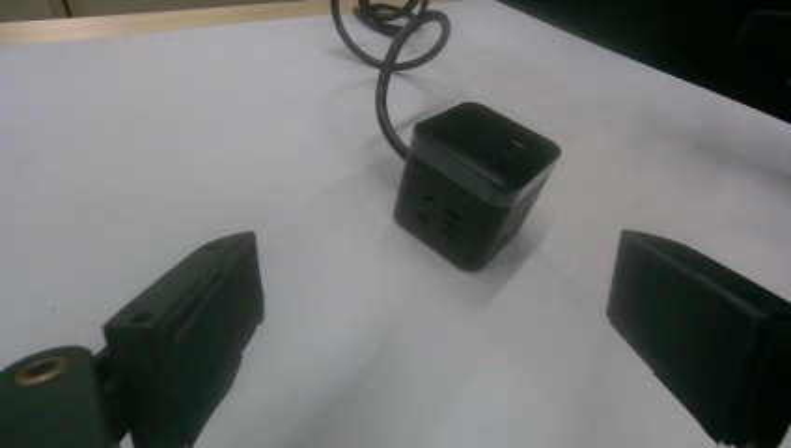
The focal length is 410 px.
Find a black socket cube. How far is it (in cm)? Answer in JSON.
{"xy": [482, 161], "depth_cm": 17.9}
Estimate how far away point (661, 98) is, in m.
0.455
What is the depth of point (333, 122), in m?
0.288
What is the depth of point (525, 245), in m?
0.233
